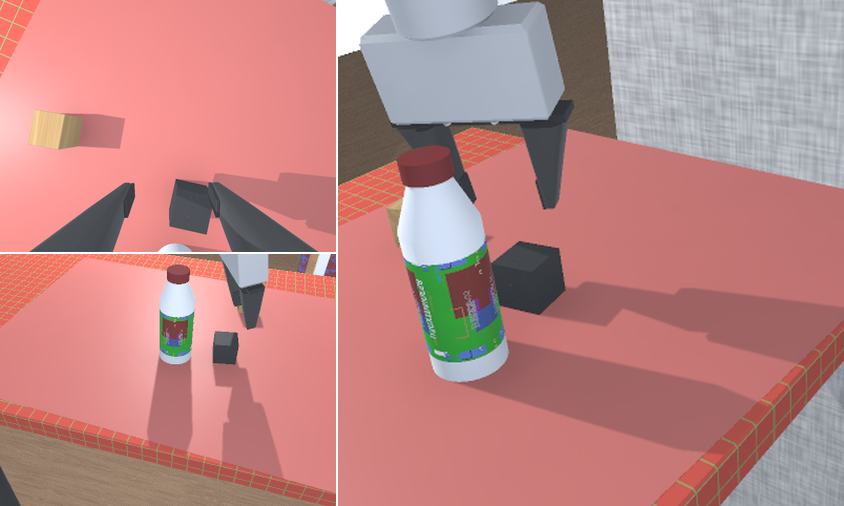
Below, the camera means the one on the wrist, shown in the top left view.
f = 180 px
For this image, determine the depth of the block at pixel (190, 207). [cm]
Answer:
Looks like 16 cm.
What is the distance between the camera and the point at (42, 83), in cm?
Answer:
About 20 cm from the camera.
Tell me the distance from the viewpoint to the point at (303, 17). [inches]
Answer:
About 8 in from the camera.
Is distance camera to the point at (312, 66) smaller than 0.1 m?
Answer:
No
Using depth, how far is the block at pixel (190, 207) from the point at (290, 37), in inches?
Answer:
The distance is about 9 in.
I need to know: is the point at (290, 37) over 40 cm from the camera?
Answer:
No
